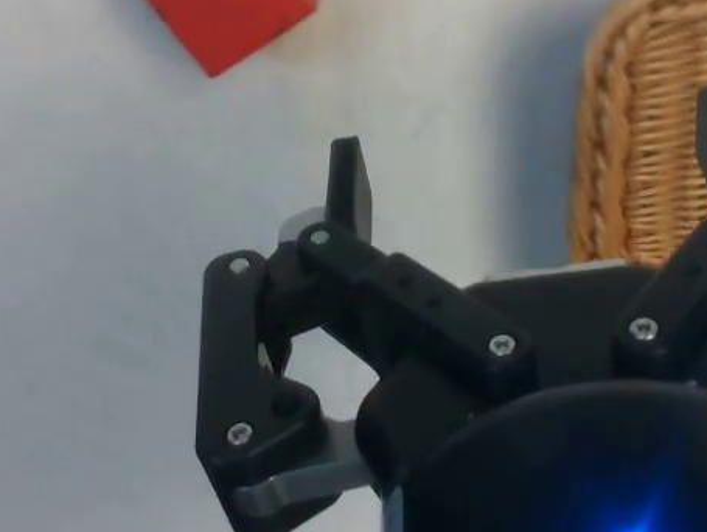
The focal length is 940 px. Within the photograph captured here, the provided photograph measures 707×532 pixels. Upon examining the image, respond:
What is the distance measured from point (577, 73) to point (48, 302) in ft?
0.898

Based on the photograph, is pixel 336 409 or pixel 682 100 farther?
pixel 336 409

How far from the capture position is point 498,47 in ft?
1.312

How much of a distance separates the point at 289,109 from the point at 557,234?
14.0 cm

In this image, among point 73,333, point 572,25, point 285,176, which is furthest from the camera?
point 73,333

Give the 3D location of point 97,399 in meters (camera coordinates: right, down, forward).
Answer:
(-0.134, 0.070, 0.506)

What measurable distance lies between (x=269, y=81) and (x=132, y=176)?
79 mm

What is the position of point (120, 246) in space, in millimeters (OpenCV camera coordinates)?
(-110, -9, 454)

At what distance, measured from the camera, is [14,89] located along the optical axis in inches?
16.23

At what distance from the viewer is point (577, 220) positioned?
0.374 m

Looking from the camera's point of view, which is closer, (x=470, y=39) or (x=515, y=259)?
(x=470, y=39)

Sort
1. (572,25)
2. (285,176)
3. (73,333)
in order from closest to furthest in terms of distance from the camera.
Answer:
(572,25)
(285,176)
(73,333)

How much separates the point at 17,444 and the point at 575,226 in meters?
0.327

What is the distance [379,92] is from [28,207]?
0.559 ft

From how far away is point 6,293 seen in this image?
470 millimetres

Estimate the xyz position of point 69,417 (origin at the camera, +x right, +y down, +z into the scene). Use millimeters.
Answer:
(-151, 81, 513)

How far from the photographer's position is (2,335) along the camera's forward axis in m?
0.483

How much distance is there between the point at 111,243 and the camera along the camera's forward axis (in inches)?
17.87

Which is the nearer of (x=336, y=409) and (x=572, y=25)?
(x=572, y=25)

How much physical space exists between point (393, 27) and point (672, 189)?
5.68 inches

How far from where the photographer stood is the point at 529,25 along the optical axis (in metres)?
0.395

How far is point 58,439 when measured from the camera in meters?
0.521

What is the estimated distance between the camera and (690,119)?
401 mm
